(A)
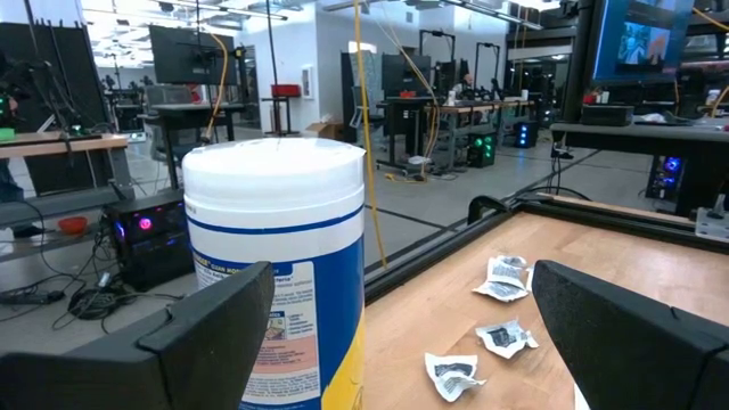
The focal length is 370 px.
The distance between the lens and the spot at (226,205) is 179 mm.
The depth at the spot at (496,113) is 5279 mm.
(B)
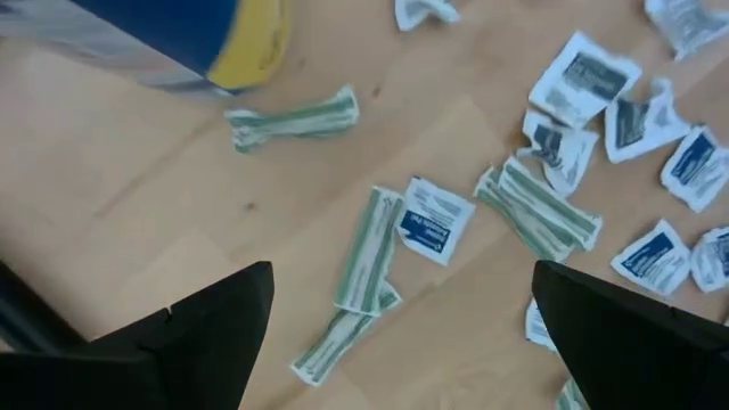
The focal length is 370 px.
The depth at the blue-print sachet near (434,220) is 251 mm.
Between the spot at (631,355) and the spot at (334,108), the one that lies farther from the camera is the spot at (334,108).
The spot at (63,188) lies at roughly 230 mm from the camera.
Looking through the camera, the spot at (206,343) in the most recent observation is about 73 mm away.
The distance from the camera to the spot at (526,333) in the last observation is 267 mm.
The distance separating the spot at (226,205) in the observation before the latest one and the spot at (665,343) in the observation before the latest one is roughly 169 mm.
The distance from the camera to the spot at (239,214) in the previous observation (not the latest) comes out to 179 mm.
